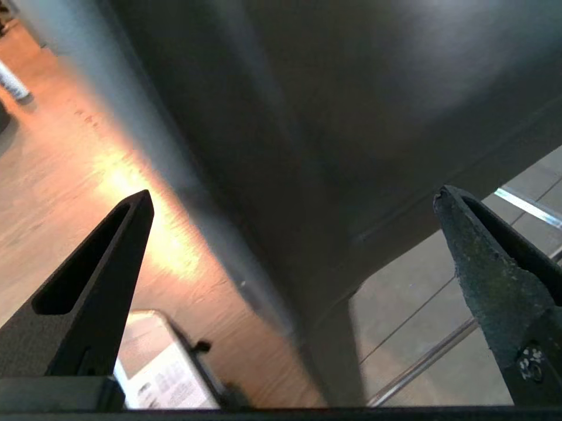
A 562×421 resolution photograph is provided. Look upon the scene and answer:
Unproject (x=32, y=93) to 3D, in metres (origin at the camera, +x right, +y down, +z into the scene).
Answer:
(-1.290, -0.610, 1.881)

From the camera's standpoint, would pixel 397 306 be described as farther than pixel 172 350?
Yes

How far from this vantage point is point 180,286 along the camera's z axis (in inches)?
34.11

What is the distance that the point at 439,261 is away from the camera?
73.1cm

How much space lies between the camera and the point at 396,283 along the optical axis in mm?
729

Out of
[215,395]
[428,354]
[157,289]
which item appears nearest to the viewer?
[215,395]

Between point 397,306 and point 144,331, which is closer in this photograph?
point 144,331

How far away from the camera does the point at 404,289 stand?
2.349 ft

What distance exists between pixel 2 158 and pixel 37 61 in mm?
934

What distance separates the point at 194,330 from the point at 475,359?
52.8cm

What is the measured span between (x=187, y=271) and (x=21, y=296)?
518mm

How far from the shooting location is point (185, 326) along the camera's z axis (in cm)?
80.5

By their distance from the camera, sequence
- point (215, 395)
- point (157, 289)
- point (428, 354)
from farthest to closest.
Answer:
1. point (157, 289)
2. point (428, 354)
3. point (215, 395)

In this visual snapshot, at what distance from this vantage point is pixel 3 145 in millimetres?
1631

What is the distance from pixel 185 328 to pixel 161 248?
0.243 meters

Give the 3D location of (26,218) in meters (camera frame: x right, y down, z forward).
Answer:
(-0.856, 0.028, 1.215)

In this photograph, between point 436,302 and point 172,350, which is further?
point 436,302

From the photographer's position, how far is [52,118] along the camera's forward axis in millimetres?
1615

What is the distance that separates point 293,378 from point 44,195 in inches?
42.91

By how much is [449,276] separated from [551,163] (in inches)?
13.75

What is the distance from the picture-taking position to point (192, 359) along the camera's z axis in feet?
1.680

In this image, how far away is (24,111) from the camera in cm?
177.2

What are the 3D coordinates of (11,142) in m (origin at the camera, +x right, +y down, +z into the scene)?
(-1.208, -0.303, 1.617)
